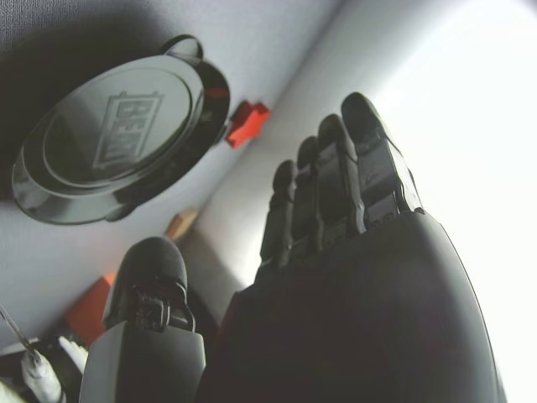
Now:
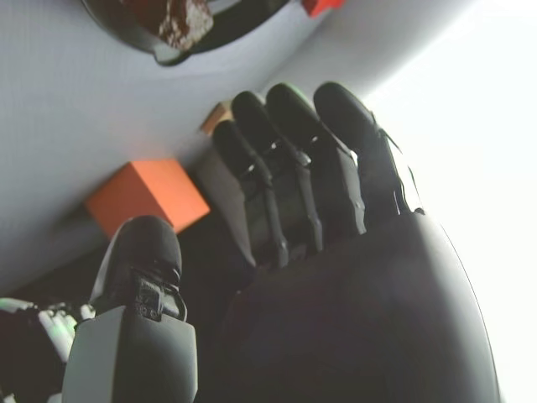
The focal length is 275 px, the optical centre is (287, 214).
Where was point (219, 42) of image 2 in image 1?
[155, 195]
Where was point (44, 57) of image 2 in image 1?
[20, 240]
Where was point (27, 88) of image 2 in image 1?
[9, 260]
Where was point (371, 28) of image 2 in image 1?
[287, 144]
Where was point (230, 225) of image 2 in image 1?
[208, 307]
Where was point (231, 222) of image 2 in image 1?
[208, 305]
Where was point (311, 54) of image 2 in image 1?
[247, 165]
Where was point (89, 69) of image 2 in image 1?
[56, 234]
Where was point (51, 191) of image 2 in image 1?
[33, 316]
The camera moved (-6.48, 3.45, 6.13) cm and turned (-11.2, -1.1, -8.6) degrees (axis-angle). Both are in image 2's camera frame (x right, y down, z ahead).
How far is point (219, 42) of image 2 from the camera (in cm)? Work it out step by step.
Match in image 1: (155, 195)
Lens distortion: small
With the camera's turn undone = (155, 195) rotated by (11.2, 1.1, 8.6) degrees = (165, 120)
Shift in y = 120 - 42 = 78 px
Pixels from centre = 120 - 214 = -94 px
Depth = (focal length * move down - pixels from centre * move ahead) / shift = (275 * 3.45 - (-94) * 6.13) / 78 = (948.75 - (-576.22)) / 78 = 1524.97 / 78 = 19.6 cm
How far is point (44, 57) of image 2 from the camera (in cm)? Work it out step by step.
Match in image 1: (20, 240)
Lens distortion: too large to triangulate
Depth ≈ 14.5 cm
